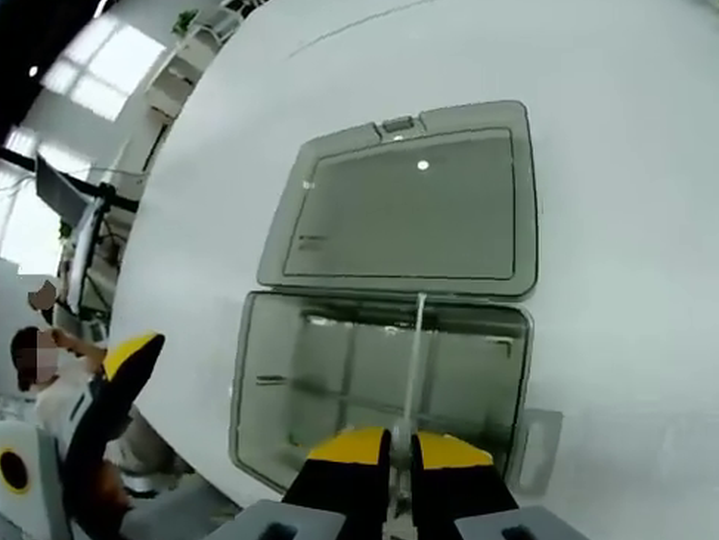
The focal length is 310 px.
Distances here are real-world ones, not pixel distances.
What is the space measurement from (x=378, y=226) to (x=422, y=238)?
0.029 metres

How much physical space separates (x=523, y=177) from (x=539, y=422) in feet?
0.362

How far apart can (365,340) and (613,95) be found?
9.60 inches

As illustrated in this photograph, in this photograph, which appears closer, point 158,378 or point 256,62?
point 158,378

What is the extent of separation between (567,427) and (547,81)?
0.749 ft

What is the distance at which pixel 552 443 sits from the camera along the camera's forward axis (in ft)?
0.284

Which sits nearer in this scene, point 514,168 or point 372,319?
point 514,168

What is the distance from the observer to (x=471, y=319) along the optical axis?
6.12 inches

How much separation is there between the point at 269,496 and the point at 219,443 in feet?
0.254

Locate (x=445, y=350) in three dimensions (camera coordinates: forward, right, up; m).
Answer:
(0.160, 0.046, -0.043)

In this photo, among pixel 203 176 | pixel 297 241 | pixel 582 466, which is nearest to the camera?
pixel 582 466

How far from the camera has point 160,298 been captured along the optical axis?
1.252 feet

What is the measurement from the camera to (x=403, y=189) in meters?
0.176

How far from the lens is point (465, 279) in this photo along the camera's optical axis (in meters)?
0.134

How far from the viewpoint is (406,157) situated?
18.2 cm

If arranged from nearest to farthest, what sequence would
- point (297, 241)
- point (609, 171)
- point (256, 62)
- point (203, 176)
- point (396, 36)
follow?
point (609, 171) → point (297, 241) → point (396, 36) → point (203, 176) → point (256, 62)

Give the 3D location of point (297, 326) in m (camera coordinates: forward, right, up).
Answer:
(0.218, -0.045, -0.040)

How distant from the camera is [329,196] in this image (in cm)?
20.5

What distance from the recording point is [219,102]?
1.625 feet

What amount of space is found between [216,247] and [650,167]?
1.265 ft

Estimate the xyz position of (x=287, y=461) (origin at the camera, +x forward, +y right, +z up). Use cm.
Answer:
(18.0, -5.3, -12.7)

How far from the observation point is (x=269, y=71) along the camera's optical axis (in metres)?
0.412

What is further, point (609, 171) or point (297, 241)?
point (297, 241)
